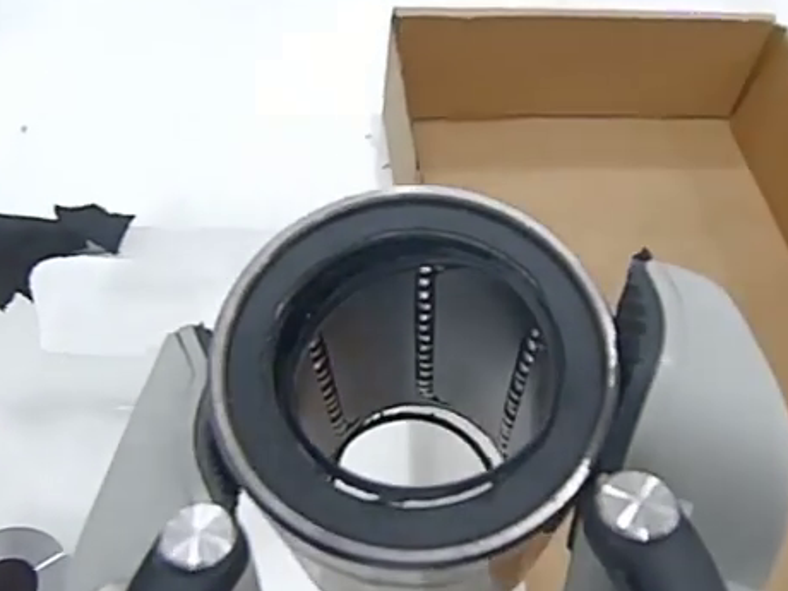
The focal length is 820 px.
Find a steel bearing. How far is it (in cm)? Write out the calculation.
Pixel: (410, 501)
Opposite edges: (267, 515), (580, 267)
Size in pixels = sqrt((580 - 267)^2 + (515 - 267)^2) = 399 px
Physical size ≈ 5.2 cm
Distance from the camera = focal length * physical size / size in pixels = 820 * 5.2 / 399 = 10.7 cm
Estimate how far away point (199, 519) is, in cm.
9.1
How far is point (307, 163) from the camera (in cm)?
42.3
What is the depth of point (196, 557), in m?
0.09
